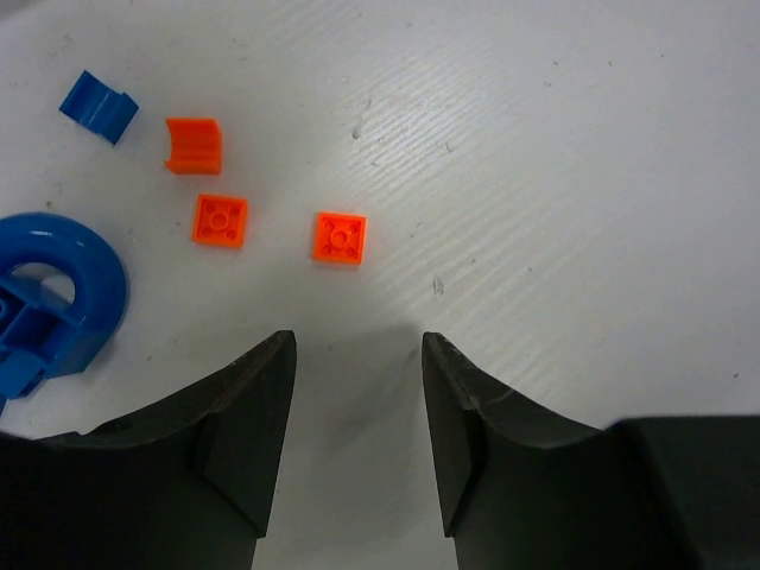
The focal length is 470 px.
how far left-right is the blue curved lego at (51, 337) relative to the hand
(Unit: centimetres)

Left 9.3 cm.

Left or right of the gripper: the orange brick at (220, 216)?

Left.

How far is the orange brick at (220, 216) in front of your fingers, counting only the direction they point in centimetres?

3.5 cm.

